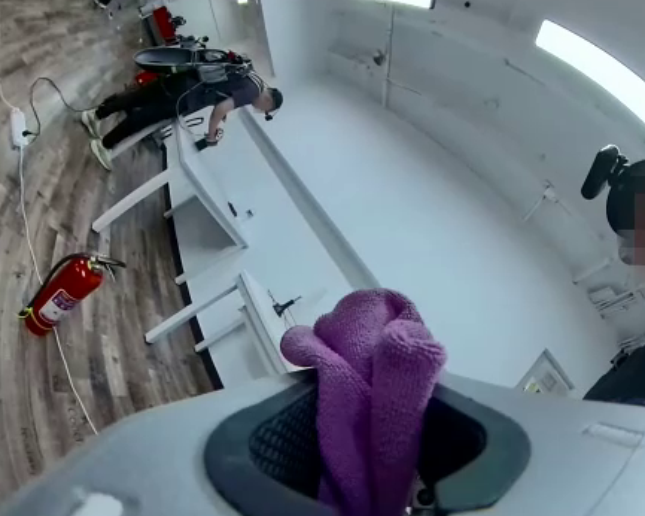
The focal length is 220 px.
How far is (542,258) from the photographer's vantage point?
1.380 metres

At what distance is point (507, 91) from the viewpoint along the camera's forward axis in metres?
1.283

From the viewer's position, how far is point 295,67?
3.036 metres

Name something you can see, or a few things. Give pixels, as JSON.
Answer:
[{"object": "bunched purple cloth", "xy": [370, 376]}, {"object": "red fire extinguisher", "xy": [60, 296]}]

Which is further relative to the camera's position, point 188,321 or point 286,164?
point 286,164

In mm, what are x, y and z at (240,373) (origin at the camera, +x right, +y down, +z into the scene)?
(-597, 808, 1483)

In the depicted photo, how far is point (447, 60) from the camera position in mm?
1582

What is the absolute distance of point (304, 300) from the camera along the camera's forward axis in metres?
1.662

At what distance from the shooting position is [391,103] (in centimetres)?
243.8

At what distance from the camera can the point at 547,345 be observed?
43.05 inches

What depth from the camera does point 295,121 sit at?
8.454 feet

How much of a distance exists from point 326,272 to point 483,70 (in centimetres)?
230.6

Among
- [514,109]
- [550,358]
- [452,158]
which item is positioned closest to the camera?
[550,358]

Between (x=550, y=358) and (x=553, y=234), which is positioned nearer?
(x=550, y=358)

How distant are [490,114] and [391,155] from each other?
1070mm

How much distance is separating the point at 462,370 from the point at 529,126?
81.23 inches

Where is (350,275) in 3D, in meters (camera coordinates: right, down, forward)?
(0.213, 0.131, 1.698)

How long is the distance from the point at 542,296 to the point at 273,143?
9.883 ft
